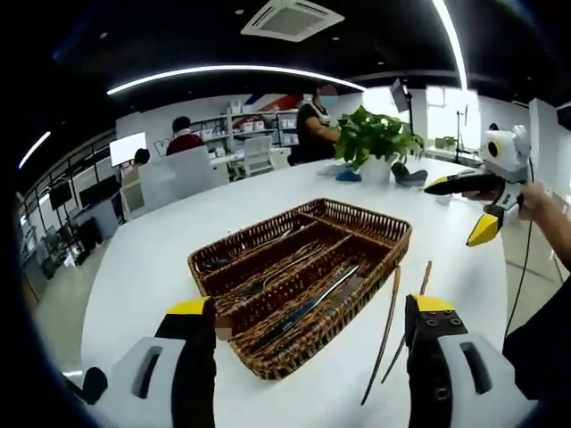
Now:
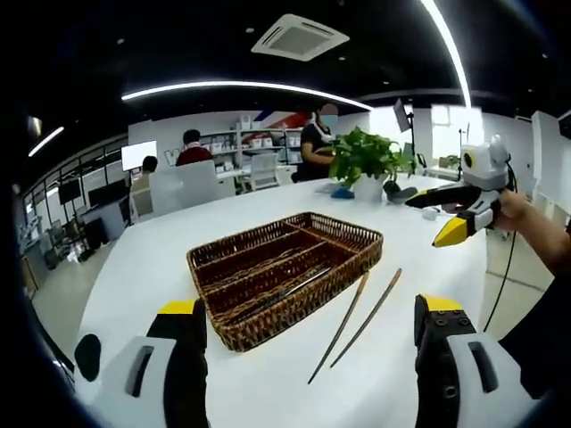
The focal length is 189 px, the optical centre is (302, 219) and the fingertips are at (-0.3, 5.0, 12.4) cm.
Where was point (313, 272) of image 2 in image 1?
[341, 271]
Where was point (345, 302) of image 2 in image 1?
[384, 303]
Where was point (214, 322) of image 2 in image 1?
[236, 346]
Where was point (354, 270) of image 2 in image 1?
[389, 267]
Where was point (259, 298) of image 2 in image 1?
[284, 309]
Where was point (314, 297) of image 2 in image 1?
[355, 305]
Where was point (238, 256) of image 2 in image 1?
[251, 258]
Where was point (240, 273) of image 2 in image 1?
[255, 277]
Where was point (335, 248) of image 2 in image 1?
[364, 242]
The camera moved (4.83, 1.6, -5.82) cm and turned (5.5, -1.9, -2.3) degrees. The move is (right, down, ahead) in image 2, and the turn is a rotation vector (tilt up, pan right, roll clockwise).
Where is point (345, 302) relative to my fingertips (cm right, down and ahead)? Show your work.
Match in image 1: (384, 303)
Lens distortion: too large to triangulate
Depth by eye ≈ 27.2 cm
Right of the camera ≈ 6.9 cm
Down from the camera ≈ 13.1 cm
Offset = (right, down, depth) − fingertips = (6.9, 13.1, 27.2) − (-0.3, 5.0, 12.4) = (7.2, 8.1, 14.8) cm
If I closed now, would that point be between the fingertips? no
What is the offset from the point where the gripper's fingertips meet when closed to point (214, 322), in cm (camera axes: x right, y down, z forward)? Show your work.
Match in image 1: (236, 346)
Lens distortion: too large to triangulate
Depth by eye ≈ 17.8 cm
Right of the camera ≈ -10.2 cm
Down from the camera ≈ 12.0 cm
Offset = (right, down, depth) − fingertips = (-10.2, 12.0, 17.8) − (-0.3, 5.0, 12.4) = (-9.9, 7.0, 5.4) cm
If I closed now, would that point be between the fingertips? no
